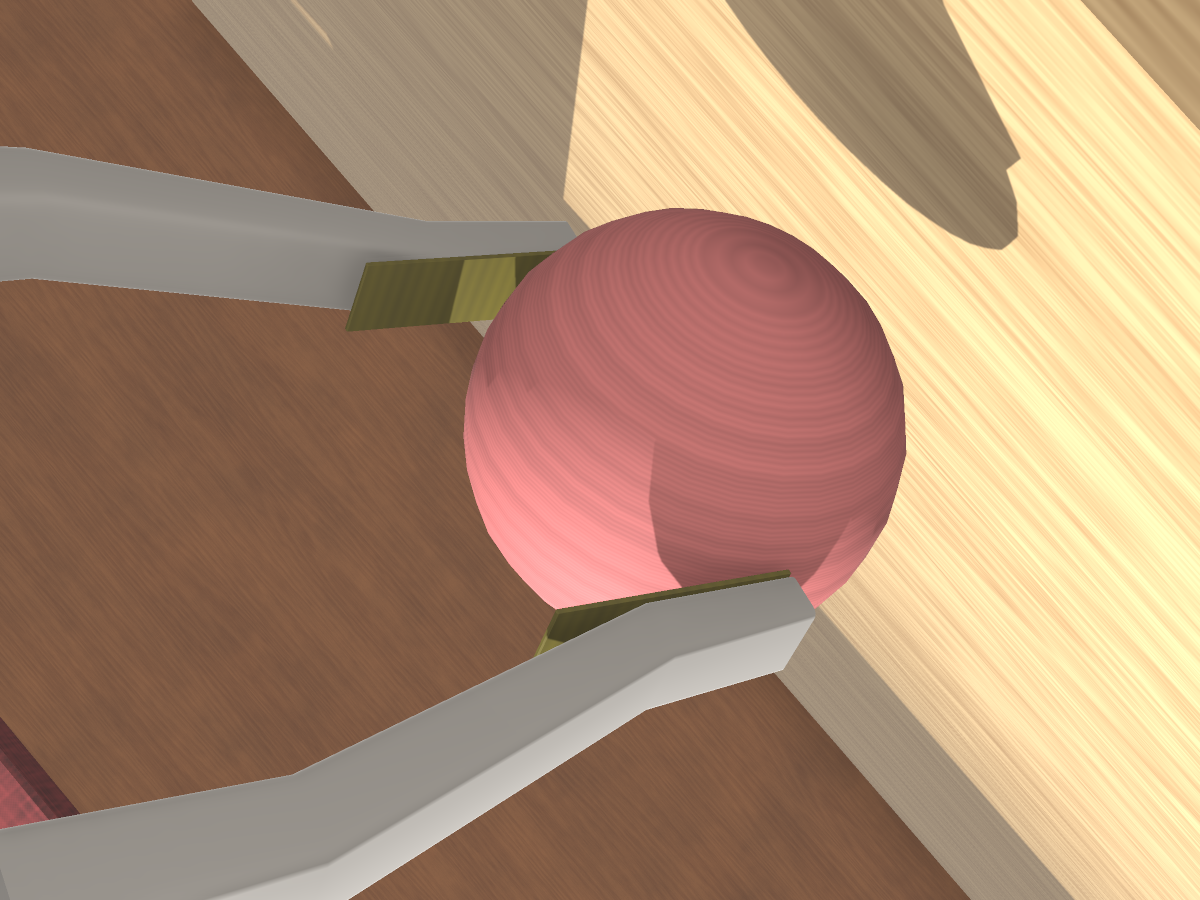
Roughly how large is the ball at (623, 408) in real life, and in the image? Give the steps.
Physical span ≈ 6.4 cm
Edge pixels: (465, 408), (904, 408)
Apparent span = 904 - 465 = 439 px
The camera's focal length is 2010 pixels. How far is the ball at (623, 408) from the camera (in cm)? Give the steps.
Distance from the camera = focal length * physical span / apparent span = 2010 * 6.4 / 439 = 29.3 cm
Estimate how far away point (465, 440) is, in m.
0.301
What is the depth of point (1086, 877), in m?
0.788
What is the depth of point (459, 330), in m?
1.490
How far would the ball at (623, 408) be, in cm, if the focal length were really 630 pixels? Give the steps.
Distance from the camera = focal length * physical span / apparent span = 630 * 6.4 / 439 = 9.2 cm
